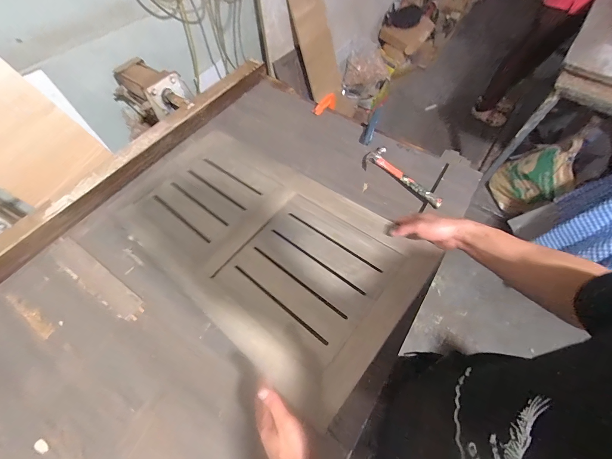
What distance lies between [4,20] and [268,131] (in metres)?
0.881

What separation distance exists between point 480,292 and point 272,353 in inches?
55.78

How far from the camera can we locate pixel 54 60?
100.8cm

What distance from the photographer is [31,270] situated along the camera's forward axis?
67.9 cm

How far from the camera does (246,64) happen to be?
105.4 cm

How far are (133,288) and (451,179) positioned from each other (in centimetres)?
88.8

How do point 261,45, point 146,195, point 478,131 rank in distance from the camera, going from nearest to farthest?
point 146,195, point 261,45, point 478,131

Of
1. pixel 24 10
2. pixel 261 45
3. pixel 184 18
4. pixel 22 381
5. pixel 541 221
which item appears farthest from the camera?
pixel 261 45

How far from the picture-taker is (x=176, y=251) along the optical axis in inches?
26.31

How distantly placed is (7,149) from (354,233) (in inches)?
41.96

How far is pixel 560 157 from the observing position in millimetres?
1283

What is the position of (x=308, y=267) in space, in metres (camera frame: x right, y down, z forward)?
(0.005, 0.080, 0.593)

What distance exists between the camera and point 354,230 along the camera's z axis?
2.036ft

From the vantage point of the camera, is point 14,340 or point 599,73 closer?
point 14,340

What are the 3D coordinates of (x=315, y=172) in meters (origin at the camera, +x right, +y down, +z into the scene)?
(0.029, -0.168, 0.829)

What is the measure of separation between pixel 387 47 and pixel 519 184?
1.531m

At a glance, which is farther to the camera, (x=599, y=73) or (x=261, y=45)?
(x=261, y=45)

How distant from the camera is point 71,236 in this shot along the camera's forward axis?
72.3 centimetres

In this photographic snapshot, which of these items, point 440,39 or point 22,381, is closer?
point 22,381

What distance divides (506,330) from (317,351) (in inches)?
50.10

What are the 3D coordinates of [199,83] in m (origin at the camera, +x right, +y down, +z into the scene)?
(-0.506, -0.694, 1.338)

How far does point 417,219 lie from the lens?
548mm

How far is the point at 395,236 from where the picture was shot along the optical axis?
0.584 m
